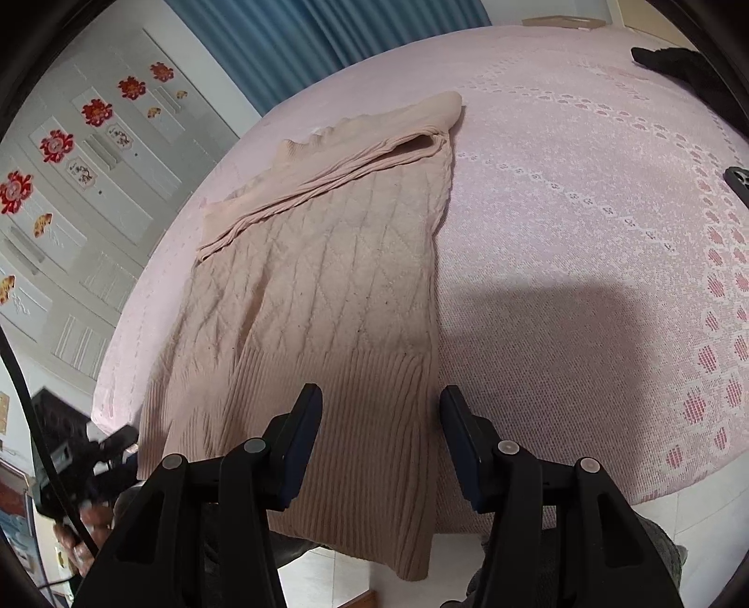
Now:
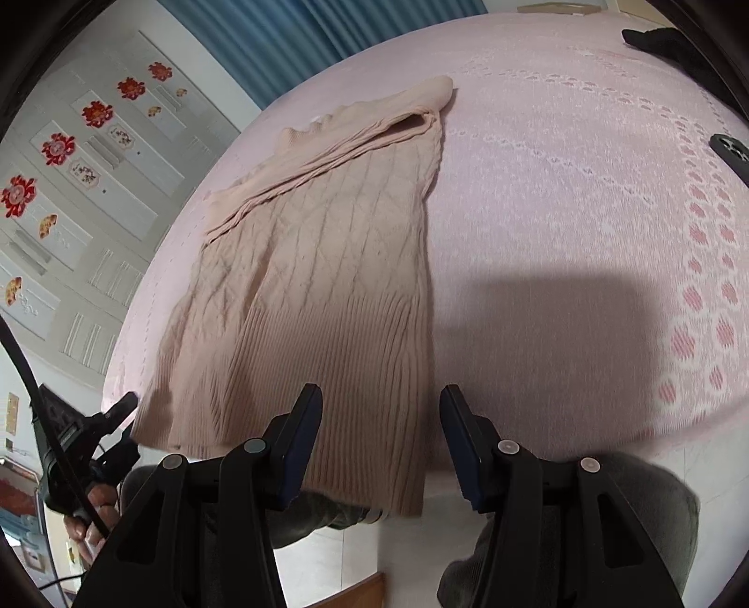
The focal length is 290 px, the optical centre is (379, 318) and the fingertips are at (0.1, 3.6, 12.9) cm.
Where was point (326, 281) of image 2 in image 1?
[326, 324]
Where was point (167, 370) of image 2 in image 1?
[157, 398]
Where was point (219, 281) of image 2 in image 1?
[211, 307]
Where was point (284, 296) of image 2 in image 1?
[280, 337]
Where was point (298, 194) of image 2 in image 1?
[296, 215]
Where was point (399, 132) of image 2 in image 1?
[406, 152]
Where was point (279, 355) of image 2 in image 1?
[276, 404]
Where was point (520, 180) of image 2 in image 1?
[538, 218]
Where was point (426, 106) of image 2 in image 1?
[435, 126]
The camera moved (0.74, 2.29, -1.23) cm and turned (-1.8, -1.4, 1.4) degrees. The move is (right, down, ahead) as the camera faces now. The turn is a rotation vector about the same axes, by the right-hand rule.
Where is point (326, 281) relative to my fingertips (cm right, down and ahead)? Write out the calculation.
In image 1: (326, 324)
Lens distortion: small
With the camera's turn undone = (326, 324) rotated by (1.8, 1.4, -1.4) degrees = (333, 316)
Disparity in y = 316 - 281 = 35 px
Pixels from centre = 316 - 318 = -2 px
Depth = (focal length * move down - pixels from centre * move ahead) / disparity = (290 * 2.29 - (-2) * (-1.23)) / 35 = (664.1 - 2.46) / 35 = 661.64 / 35 = 18.9 cm
Right of the camera = (x - centre x) * depth / focal length = (326 - 379) * 18.9 / 290 = -3.5 cm
Down from the camera = (y - centre y) * depth / focal length = (281 - 318) * 18.9 / 290 = -2.4 cm
From the fingertips = (right, down, depth) - fingertips = (-3.5, -2.4, 18.9) - (0.1, 3.6, 12.9) = (-3.6, -6.0, 6.0) cm
Between the fingers? no
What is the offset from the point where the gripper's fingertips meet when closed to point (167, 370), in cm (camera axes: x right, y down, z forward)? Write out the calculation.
In image 1: (157, 398)
Lens distortion: too large to triangulate
Estimated depth: about 23.2 cm
Right of the camera: about -21.5 cm
Down from the camera: about 5.3 cm
From the fingertips = (right, down, depth) - fingertips = (-21.5, 5.3, 23.2) - (0.1, 3.6, 12.9) = (-21.6, 1.7, 10.3) cm
Between the fingers? no
